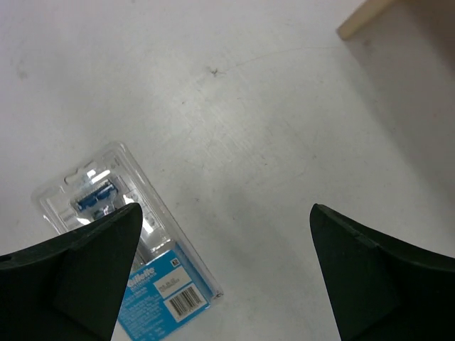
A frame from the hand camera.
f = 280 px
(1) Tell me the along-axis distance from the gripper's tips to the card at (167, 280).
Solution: 0.3in.
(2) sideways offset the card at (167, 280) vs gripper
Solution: Left by 2.1in.
